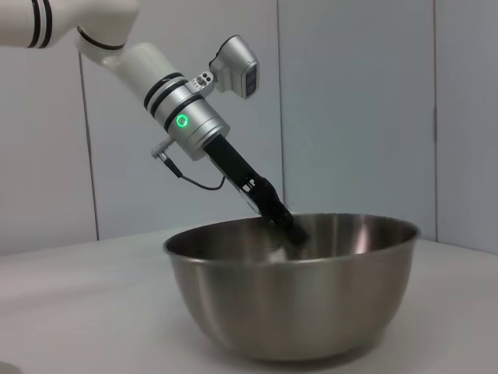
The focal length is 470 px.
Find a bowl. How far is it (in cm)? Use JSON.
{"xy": [274, 301], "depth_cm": 32.8}
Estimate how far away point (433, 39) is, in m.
0.706
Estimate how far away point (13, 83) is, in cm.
76.0
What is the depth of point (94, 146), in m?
0.834
